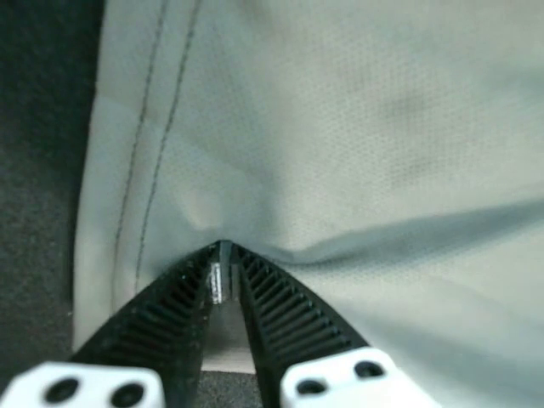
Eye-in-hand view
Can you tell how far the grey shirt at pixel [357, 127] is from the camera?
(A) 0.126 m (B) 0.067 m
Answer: (A) 0.126 m
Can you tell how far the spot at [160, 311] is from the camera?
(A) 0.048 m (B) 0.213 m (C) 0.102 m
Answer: (C) 0.102 m
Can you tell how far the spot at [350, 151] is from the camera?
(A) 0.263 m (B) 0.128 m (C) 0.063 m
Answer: (B) 0.128 m
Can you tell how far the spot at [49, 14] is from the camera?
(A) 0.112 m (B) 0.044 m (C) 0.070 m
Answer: (A) 0.112 m
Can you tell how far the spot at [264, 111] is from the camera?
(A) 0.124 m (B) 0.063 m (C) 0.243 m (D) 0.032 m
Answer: (A) 0.124 m
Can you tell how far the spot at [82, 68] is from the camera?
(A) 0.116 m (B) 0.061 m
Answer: (A) 0.116 m
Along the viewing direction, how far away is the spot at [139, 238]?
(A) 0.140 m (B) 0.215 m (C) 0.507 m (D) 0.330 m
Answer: (A) 0.140 m
